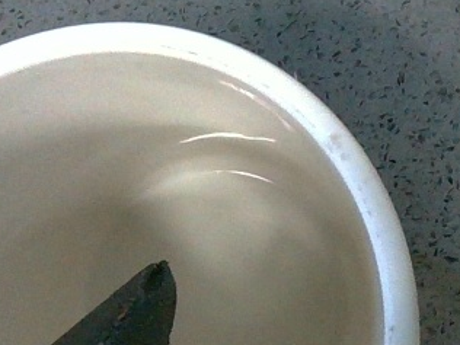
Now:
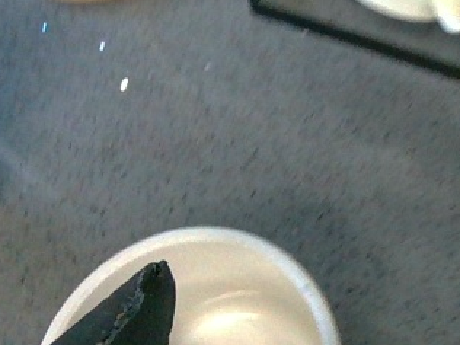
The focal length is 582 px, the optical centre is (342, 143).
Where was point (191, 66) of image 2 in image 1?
out of view
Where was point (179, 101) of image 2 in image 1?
out of view
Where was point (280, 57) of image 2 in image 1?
out of view
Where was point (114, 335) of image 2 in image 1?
on the gripper
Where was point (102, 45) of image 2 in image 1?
out of view
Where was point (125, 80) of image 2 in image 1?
out of view
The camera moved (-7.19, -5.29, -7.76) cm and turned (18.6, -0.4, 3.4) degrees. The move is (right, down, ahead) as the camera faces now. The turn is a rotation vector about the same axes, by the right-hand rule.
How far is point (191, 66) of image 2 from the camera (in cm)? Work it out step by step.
Same point in image 1: out of view, so can't triangulate
Estimated depth ≈ 35.6 cm
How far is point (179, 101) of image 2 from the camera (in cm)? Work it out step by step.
Same point in image 1: out of view, so can't triangulate
Estimated depth ≈ 34.3 cm
